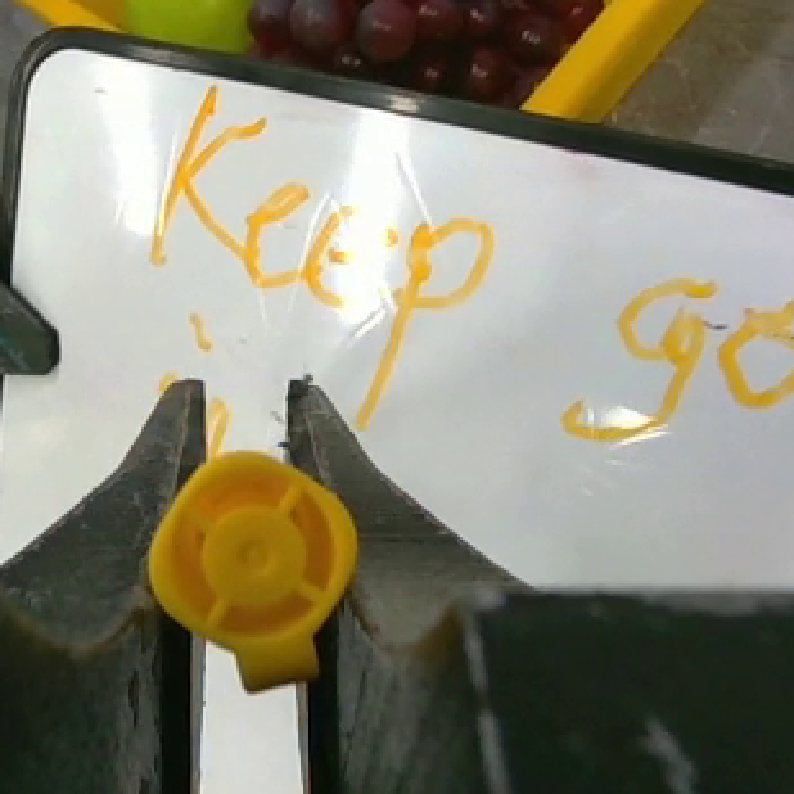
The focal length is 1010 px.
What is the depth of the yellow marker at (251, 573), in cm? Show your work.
Physical size ≈ 1.5 cm
Endpoints: (217, 643), (302, 472)
Apparent size = √((302 - 217)² + (643 - 472)²) = 191 px
Distance = focal length · physical size / apparent size = 1010 · 1.5 / 191 = 7.9 cm
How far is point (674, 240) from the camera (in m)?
0.194
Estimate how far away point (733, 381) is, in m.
0.193
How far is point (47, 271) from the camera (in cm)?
27.1
